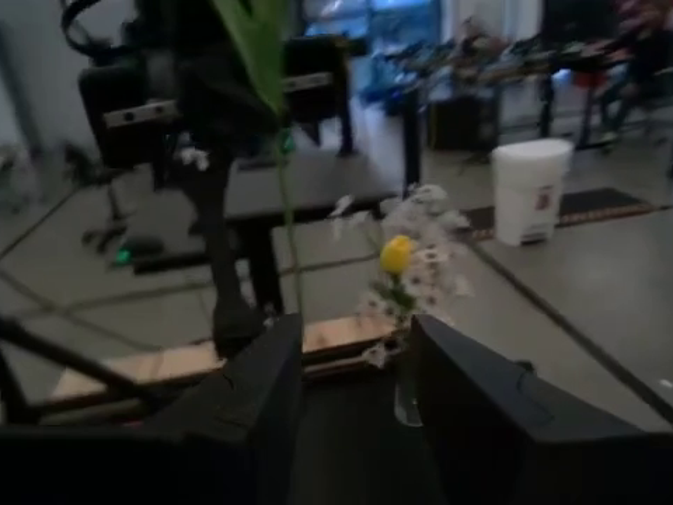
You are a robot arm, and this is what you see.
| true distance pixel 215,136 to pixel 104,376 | 54 cm |
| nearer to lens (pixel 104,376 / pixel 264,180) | pixel 104,376 |
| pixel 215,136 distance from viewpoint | 30 cm |
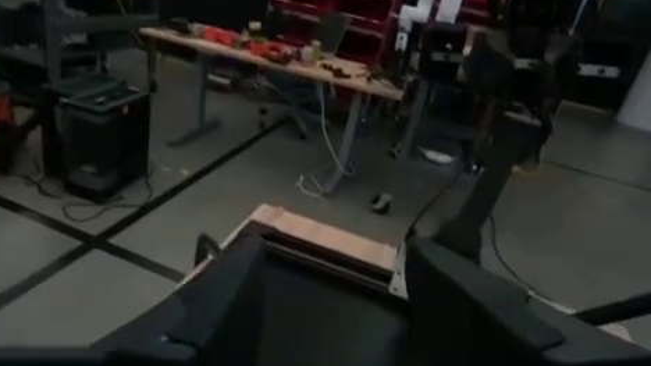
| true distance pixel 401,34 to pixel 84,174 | 206 cm |
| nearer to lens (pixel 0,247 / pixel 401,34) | pixel 0,247 |
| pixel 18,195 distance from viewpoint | 238 cm |
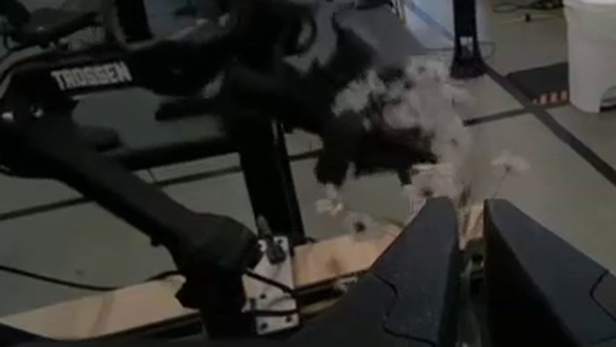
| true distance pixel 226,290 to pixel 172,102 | 65 cm |
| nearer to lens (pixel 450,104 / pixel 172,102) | pixel 450,104 |
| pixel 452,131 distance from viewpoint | 50 cm |
